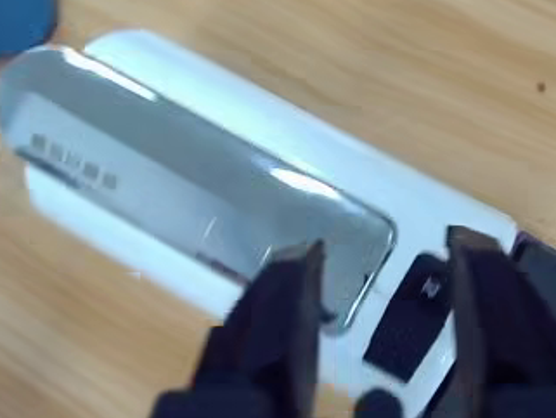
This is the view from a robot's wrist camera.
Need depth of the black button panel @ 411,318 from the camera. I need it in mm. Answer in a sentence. The distance from the camera to the black button panel @ 411,318 is 177 millimeters.
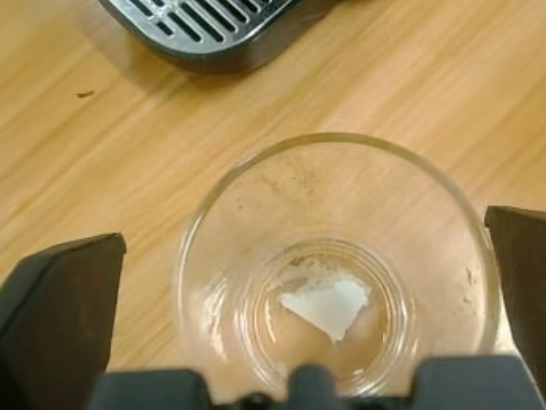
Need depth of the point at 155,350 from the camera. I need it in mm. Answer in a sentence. The distance from the camera to the point at 155,350 is 177 millimeters.
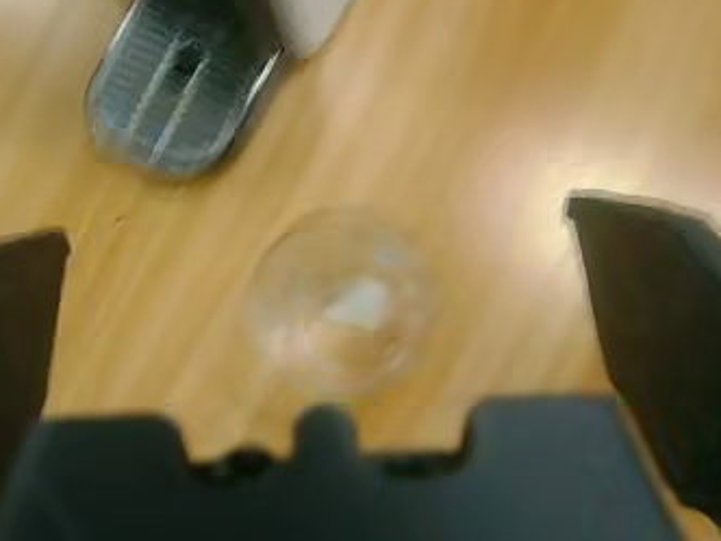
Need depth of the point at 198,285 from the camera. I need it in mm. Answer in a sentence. The distance from the camera to the point at 198,285 is 331 millimeters.
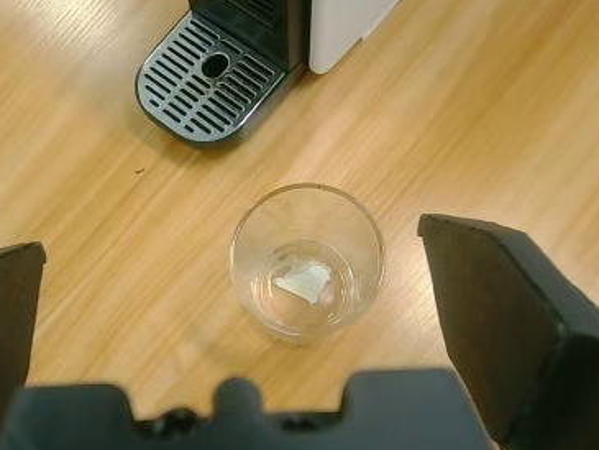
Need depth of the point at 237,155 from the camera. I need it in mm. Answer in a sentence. The distance from the camera to the point at 237,155 is 333 millimeters.
